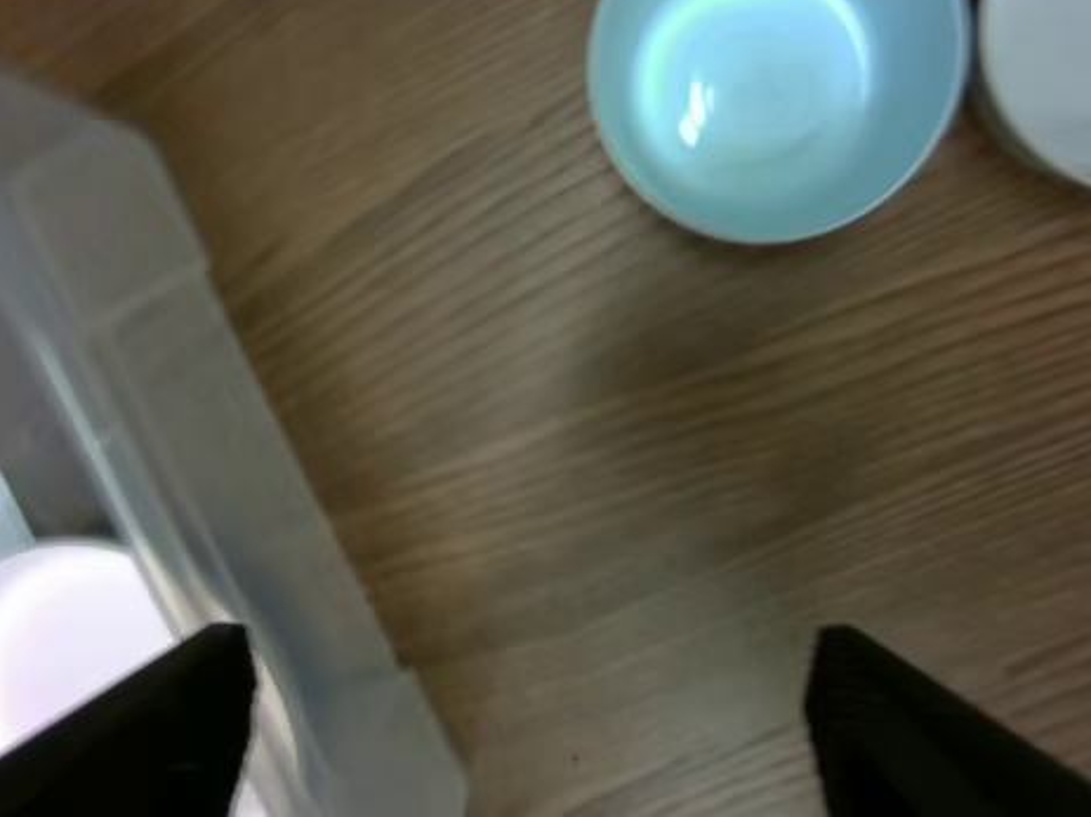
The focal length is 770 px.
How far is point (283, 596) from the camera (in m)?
0.347
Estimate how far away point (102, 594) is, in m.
0.347
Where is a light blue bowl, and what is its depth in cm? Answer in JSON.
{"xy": [778, 74], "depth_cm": 29.3}
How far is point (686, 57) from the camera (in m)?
0.296
